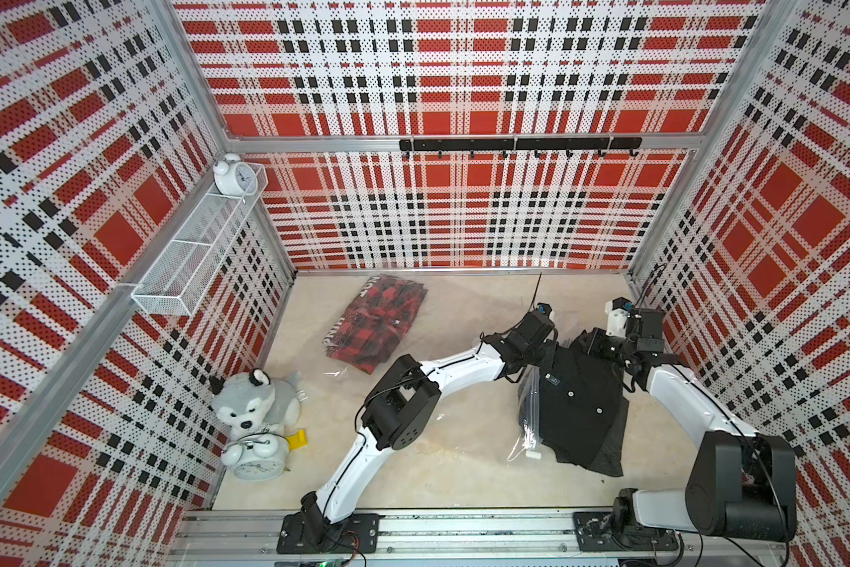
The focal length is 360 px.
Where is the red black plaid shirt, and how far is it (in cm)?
(366, 332), 103.9 cm
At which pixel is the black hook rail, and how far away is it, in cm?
(602, 145), 90.4 cm
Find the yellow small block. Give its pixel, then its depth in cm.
(300, 440), 85.5 cm
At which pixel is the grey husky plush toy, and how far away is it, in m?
(252, 402), 0.743 m
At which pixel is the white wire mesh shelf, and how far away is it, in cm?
(207, 245), 71.0 cm
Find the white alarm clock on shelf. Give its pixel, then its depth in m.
(233, 176), 0.813 m
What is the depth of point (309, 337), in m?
1.065
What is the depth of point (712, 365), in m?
0.926
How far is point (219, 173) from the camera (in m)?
0.806
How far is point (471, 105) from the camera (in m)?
0.863
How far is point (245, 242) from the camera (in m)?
1.026
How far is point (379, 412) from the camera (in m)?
0.578
